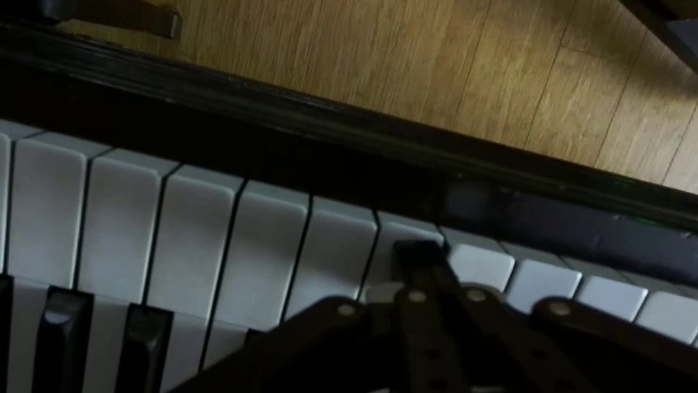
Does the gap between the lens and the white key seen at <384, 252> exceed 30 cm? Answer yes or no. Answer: No
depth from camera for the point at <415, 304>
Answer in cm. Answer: ~12.4 cm
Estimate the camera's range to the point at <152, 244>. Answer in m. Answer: ~0.161 m
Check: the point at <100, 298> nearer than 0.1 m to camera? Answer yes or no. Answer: No
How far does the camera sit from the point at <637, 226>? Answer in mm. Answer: ~190 mm
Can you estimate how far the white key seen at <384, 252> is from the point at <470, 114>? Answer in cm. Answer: ~78.6 cm
